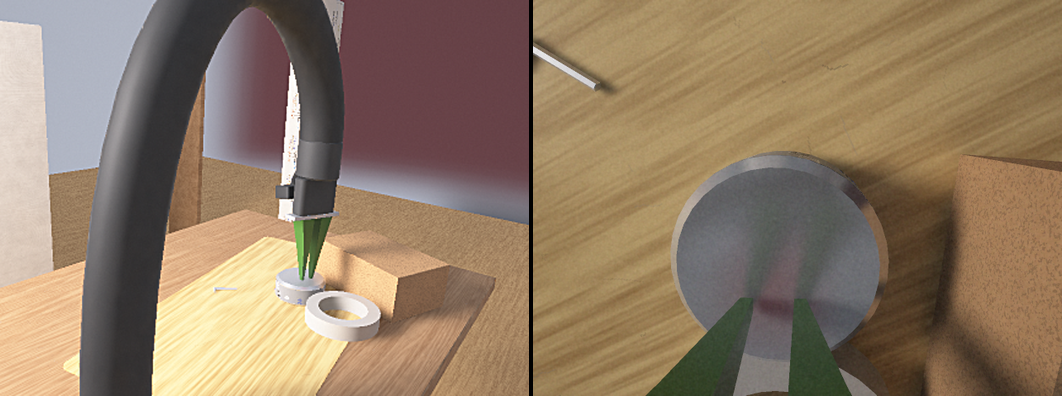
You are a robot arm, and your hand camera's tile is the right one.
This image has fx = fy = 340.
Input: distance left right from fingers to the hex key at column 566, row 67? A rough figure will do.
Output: 9 centimeters left
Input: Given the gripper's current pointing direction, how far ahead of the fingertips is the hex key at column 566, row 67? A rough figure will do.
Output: Approximately 3 centimeters
